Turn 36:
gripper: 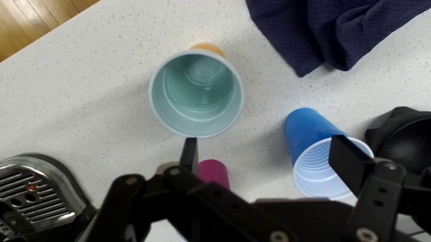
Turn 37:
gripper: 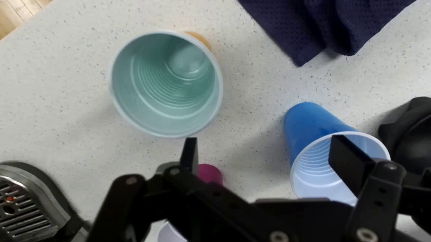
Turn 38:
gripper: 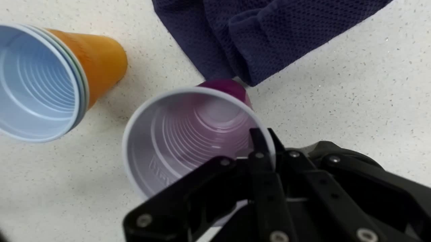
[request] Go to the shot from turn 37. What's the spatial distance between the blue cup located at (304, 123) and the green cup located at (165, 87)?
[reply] about 156 mm
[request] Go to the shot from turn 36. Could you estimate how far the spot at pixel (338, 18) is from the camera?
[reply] about 270 mm
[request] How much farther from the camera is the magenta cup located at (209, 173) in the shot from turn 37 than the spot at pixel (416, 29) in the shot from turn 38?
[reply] 94 mm
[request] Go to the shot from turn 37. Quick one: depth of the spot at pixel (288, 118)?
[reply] about 314 mm
